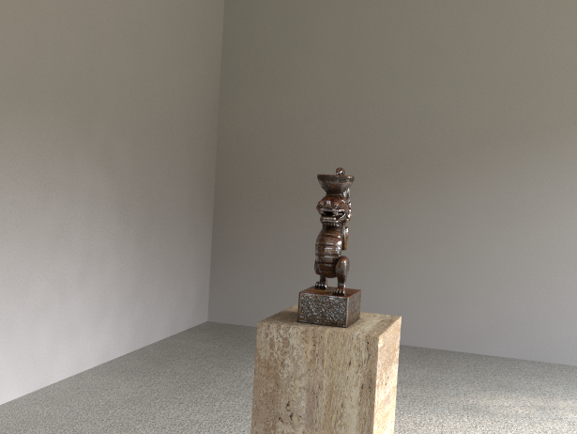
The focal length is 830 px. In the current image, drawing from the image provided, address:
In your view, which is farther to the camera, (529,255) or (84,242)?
(529,255)

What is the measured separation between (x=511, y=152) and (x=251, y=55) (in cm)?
180

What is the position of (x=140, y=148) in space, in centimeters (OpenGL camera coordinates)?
(-83, 38, -460)

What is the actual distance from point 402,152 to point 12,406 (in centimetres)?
295

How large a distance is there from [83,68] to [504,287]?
9.46 feet

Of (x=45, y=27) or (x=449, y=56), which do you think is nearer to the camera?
(x=45, y=27)

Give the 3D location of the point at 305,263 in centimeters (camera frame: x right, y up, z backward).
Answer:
(11, -31, -558)

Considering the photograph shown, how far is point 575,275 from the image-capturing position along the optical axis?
5118 millimetres

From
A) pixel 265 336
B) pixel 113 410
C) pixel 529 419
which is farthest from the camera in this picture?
pixel 529 419

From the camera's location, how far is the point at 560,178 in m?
5.12

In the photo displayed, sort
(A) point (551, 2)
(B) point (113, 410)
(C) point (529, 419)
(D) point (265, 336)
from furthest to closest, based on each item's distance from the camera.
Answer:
(A) point (551, 2) → (C) point (529, 419) → (B) point (113, 410) → (D) point (265, 336)

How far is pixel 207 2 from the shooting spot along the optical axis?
17.7 ft

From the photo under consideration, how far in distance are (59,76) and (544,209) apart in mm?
3002

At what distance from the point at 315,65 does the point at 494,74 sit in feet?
3.71

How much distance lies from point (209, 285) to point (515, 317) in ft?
6.62

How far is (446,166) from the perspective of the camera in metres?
5.30

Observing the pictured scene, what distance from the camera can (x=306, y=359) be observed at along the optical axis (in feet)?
6.36

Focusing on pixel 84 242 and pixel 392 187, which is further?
pixel 392 187

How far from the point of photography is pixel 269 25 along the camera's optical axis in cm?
559

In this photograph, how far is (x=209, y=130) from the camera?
558cm

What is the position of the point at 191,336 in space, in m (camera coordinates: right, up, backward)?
(-0.61, -0.75, -5.21)

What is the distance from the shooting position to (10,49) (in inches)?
133

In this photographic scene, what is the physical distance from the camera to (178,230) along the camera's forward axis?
17.0 feet
